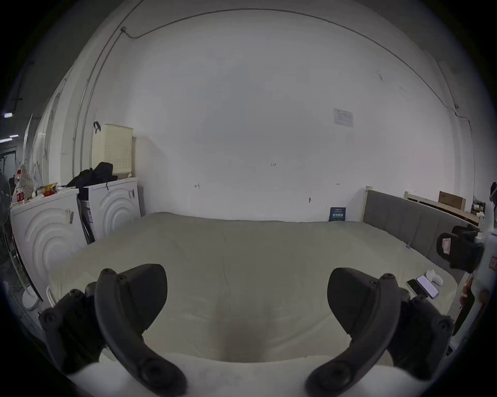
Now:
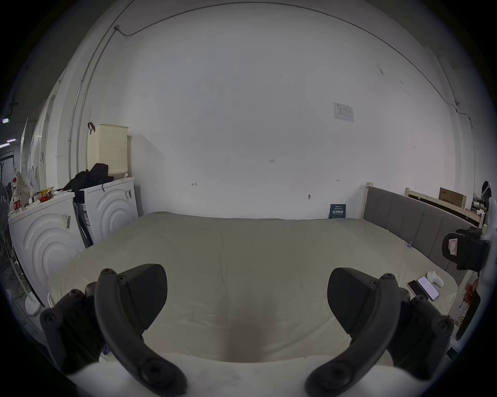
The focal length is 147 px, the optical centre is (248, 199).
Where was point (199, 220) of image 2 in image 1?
[202, 221]
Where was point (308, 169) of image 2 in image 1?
[309, 173]
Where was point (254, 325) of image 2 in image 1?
[257, 319]
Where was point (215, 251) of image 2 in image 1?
[217, 249]
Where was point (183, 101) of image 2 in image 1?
[188, 104]
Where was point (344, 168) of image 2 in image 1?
[343, 172]
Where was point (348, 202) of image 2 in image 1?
[348, 205]
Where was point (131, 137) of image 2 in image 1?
[136, 138]
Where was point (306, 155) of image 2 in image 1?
[307, 159]
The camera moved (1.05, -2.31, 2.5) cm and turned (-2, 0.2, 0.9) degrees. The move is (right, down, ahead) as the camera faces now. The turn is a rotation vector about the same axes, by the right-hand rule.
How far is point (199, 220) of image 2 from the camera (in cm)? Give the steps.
In image 1: (202, 221)
Lens distortion: small
With the camera's turn undone = (202, 221) rotated by (2, -0.2, -0.9) degrees = (202, 217)
Shift in x = 202 - 199 = 3 px, too small to triangulate
Depth ≈ 107.4 cm
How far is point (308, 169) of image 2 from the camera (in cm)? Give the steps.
In image 1: (309, 173)
Lens distortion: small
With the camera's turn undone = (309, 173) rotated by (2, -0.2, -0.9) degrees = (308, 167)
Shift in y = 167 - 169 = -2 px, too small to triangulate
Depth ≈ 112.6 cm
